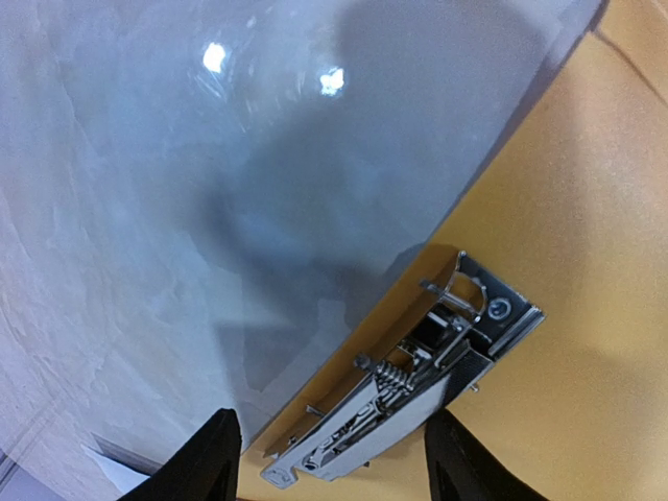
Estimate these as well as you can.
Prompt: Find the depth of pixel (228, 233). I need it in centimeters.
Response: Maybe 7.7 cm.

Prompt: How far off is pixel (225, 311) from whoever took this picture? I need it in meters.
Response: The camera is 0.087 m from pixel (225, 311).

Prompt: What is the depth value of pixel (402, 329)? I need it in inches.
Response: It's 3.0 in away.

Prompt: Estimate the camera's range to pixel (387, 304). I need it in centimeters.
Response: Approximately 7.8 cm.

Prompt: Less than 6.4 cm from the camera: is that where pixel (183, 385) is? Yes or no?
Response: No.

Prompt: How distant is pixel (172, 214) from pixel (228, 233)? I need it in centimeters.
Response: approx 1.5 cm

